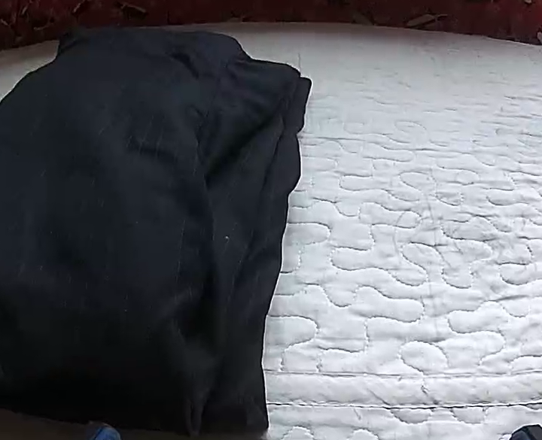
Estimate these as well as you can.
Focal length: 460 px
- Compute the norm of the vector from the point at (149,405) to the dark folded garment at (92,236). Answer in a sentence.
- As the crow flies, the point at (149,405) to the dark folded garment at (92,236) is 70 millimeters.
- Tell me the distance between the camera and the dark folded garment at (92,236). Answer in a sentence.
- Seen from the camera, the dark folded garment at (92,236) lies at a depth of 173 millimeters.
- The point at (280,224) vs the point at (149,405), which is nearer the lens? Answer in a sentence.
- Between the point at (280,224) and the point at (149,405), the lens is nearest to the point at (149,405).
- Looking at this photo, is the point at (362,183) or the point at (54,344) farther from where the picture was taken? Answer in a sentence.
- Of the point at (362,183) and the point at (54,344), the more remote from the camera is the point at (362,183).
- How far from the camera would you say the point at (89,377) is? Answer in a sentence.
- As far as I can tell, the point at (89,377) is 162 millimeters from the camera.
